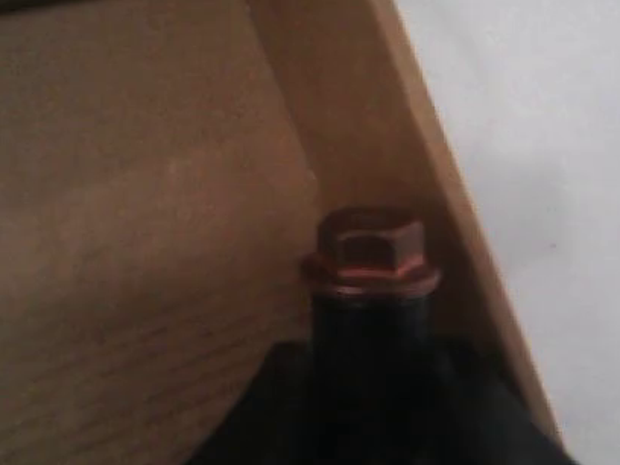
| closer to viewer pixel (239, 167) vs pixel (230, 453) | Pixel (230, 453) |
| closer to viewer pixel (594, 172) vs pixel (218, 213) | Pixel (218, 213) |
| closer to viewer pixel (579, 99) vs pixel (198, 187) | Pixel (198, 187) |
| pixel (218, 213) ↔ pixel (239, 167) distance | 1.2 cm |
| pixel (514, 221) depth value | 20.2 cm |
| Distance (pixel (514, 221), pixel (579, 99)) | 4.5 cm |
